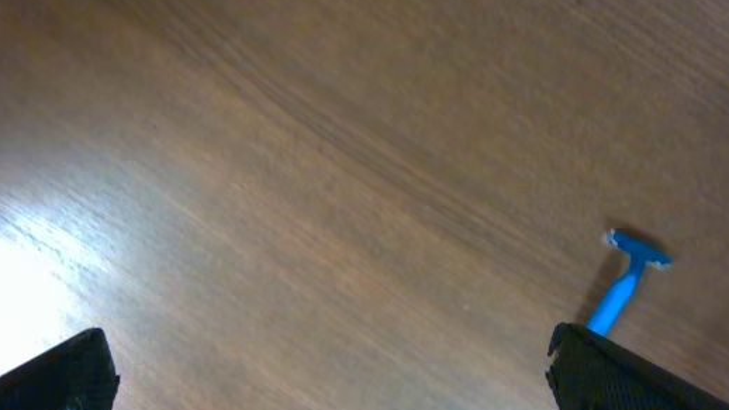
Range to pixel (x=290, y=337), in cm? A rough figure will do. 35
camera to pixel (x=325, y=398) distance pls
I need it in cm. A rough figure will do. 35
the depth at pixel (x=684, y=252), in cm? A rough figure will do. 33
how far between pixel (x=684, y=252) and pixel (x=131, y=235)
I need it in cm. A rough figure will do. 41
